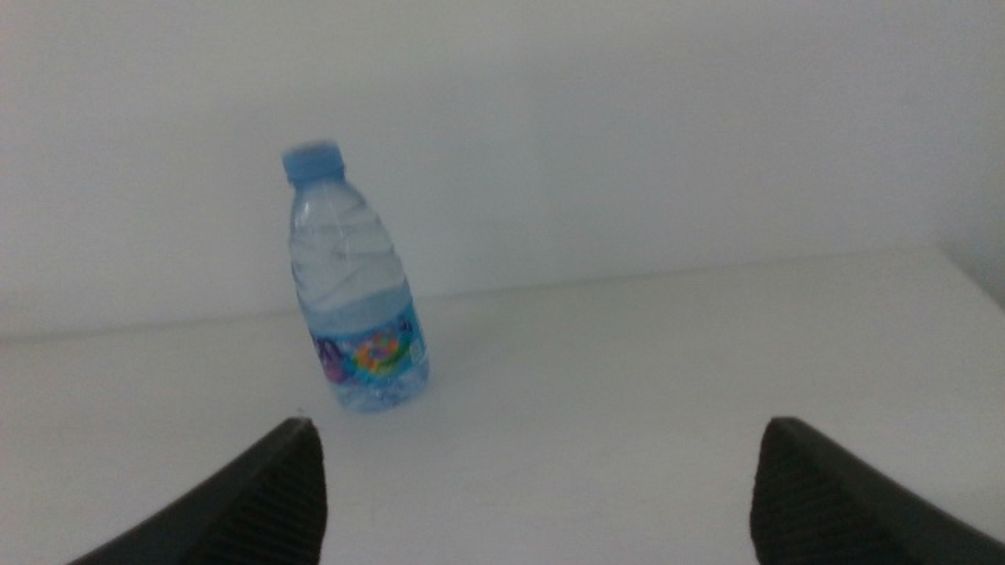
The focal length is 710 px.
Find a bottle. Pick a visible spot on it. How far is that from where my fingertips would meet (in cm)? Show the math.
Where the fingertips would meet: at (536, 477), depth ~ 11.9 cm
Bottle: at (354, 292), depth ~ 41.5 cm
Ahead = object depth - fingertip depth = 41.5 - 11.9 = 29.6 cm
Right of the fingertips ~ -8.8 cm
Down from the fingertips ~ -2.8 cm
Distance = sqrt(ahead**2 + right**2 + down**2) = sqrt(29.6**2 + (-8.8)**2 + (-2.8)**2) = 31.0 cm
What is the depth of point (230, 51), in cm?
50.7
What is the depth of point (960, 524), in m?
0.083
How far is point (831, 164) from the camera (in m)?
0.506
